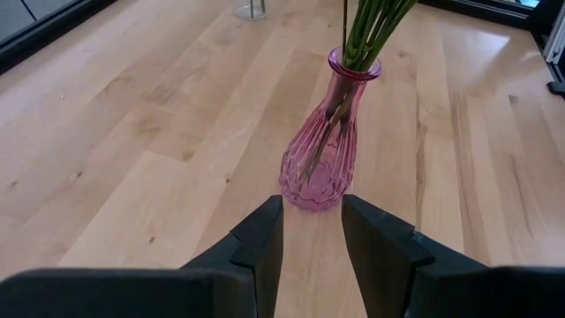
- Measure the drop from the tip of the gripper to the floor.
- 15 centimeters.
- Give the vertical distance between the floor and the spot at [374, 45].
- 17 centimeters.
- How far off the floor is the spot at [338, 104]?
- 12 centimeters.
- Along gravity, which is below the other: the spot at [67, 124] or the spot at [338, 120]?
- The spot at [67, 124].
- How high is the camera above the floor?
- 25 centimeters.
